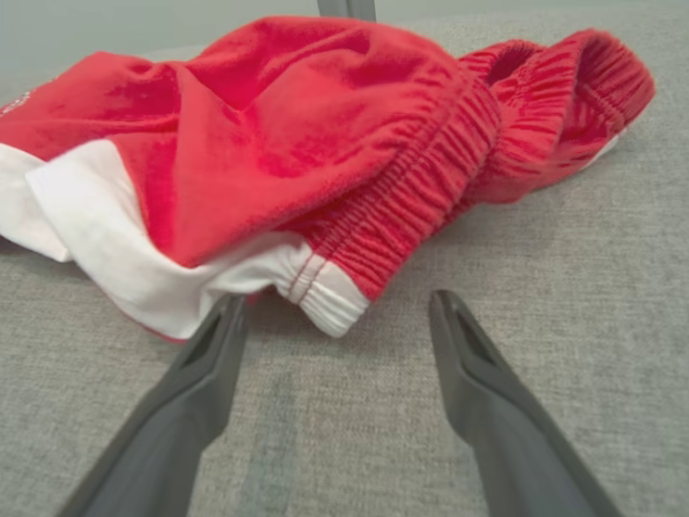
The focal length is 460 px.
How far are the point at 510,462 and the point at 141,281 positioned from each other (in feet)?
0.273

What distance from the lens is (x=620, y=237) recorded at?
137mm

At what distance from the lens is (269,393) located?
0.393ft

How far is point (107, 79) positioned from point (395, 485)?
0.166 metres

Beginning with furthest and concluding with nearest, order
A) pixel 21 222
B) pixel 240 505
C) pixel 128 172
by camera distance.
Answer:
pixel 21 222 → pixel 128 172 → pixel 240 505

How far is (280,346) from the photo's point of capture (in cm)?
12.9

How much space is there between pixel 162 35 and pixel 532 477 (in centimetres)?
74.6

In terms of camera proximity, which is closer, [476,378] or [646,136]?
[476,378]

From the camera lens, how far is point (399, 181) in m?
0.098

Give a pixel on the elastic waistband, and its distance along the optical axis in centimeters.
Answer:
(469, 150), 10.3 centimeters

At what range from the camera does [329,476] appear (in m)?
0.104

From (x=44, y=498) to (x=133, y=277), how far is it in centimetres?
6.4

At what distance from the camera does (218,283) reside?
0.107 metres

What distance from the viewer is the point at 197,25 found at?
2.088ft

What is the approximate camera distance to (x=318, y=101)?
4.52 inches

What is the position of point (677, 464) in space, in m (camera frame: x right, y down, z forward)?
(0.070, 0.043, 0.096)

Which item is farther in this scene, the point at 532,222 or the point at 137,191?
the point at 532,222

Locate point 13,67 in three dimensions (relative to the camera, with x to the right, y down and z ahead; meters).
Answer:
(-0.550, -0.319, 0.728)
